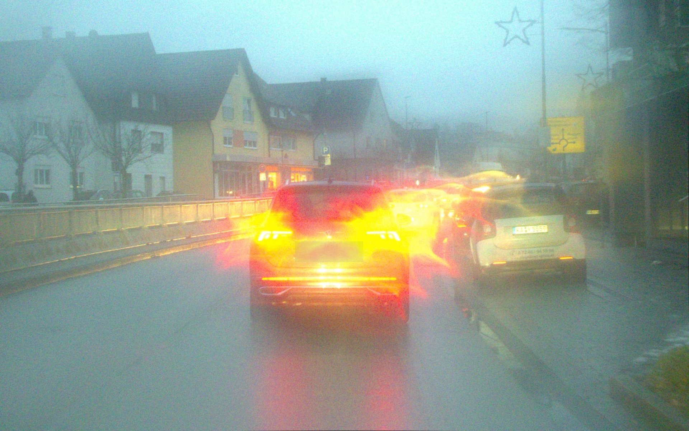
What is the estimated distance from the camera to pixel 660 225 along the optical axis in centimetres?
2362

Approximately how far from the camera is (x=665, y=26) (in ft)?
24.6

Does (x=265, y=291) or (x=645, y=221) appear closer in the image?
(x=265, y=291)

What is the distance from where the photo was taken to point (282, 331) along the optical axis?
508 inches

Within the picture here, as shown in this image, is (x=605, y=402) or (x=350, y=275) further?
(x=350, y=275)

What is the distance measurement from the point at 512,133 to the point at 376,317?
37708mm

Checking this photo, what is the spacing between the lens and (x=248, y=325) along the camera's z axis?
13.0 meters

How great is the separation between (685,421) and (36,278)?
532 inches

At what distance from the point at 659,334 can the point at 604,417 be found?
4323mm

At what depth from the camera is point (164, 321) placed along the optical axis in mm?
14226

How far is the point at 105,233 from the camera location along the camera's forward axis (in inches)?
1052

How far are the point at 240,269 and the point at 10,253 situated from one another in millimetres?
8352

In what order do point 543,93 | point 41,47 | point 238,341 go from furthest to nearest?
point 41,47 > point 543,93 > point 238,341

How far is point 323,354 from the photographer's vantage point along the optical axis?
42.2 feet

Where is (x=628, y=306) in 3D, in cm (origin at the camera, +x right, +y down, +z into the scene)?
(348, 114, 1494)

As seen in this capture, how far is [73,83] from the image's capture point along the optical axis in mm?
72947

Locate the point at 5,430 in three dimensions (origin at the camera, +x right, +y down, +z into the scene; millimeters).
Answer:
(-2124, 1371, 7755)

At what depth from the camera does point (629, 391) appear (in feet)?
27.4

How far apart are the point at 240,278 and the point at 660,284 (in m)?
7.10

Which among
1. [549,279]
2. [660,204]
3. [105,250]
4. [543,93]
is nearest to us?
[549,279]

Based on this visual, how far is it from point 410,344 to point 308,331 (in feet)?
3.62

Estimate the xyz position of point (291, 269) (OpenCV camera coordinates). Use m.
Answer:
(-0.54, 0.61, 12.93)

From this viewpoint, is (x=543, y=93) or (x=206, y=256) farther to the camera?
(x=543, y=93)
